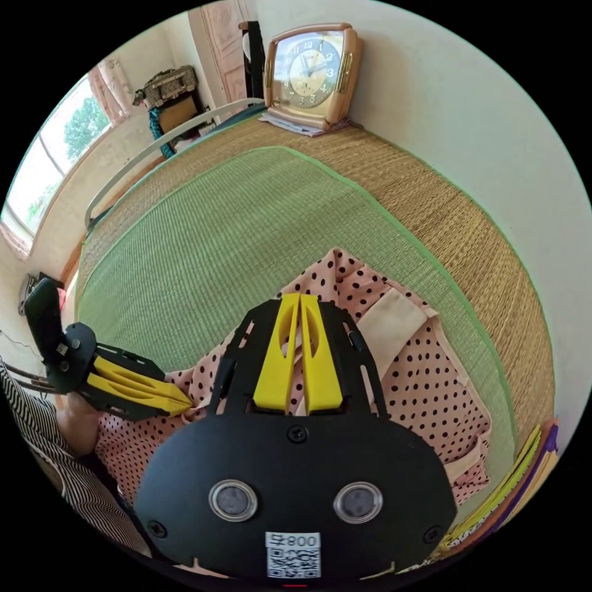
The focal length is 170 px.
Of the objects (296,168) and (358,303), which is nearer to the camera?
(358,303)

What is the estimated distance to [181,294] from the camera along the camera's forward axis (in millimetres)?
221

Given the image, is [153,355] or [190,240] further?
[190,240]

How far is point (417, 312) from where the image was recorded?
16.2 centimetres

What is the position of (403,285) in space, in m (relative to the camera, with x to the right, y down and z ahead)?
(0.130, -0.019, 0.191)

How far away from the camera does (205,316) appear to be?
0.207 metres

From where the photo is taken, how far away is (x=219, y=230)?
0.248 m

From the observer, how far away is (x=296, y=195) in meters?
0.252

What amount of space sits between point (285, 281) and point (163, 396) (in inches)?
7.71

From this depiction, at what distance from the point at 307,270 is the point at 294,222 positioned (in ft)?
0.298

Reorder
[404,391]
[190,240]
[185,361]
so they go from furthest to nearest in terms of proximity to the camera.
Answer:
[190,240], [185,361], [404,391]

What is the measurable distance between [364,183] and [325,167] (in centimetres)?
8.4

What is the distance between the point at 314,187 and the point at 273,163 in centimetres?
13.2

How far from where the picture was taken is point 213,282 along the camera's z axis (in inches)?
8.67

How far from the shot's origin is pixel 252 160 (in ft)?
1.005

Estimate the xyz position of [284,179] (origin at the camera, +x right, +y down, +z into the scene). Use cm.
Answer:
(-2.6, -21.8, 26.9)

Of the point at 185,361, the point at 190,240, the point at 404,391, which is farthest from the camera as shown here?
the point at 190,240

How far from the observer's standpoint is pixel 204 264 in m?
0.231

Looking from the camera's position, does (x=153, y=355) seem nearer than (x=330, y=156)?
Yes

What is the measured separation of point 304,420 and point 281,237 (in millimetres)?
221

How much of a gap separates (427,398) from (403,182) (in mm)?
354

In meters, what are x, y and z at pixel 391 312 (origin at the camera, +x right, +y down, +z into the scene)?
(0.100, 0.014, 0.169)

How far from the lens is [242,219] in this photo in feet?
0.816
